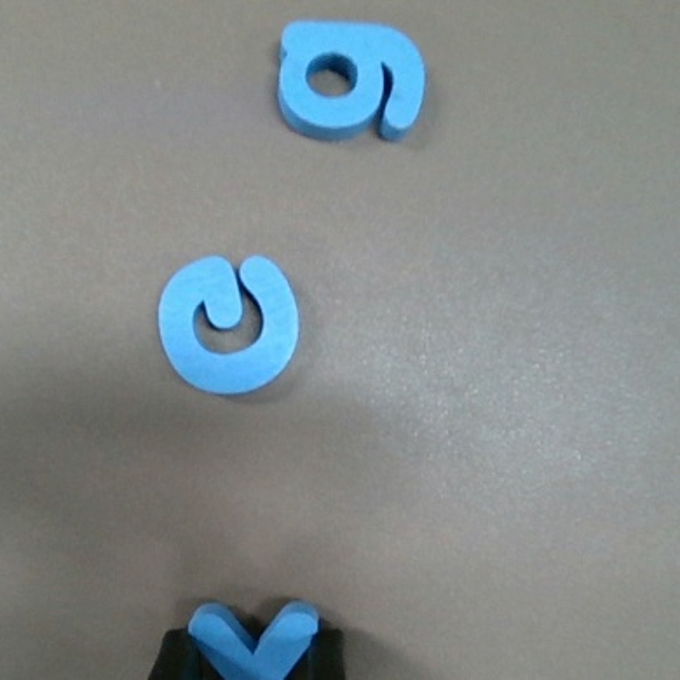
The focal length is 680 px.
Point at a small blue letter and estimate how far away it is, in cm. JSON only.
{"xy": [374, 56], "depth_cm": 15.0}
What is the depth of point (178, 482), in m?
0.159
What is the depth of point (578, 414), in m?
0.159
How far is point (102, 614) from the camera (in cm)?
15.9
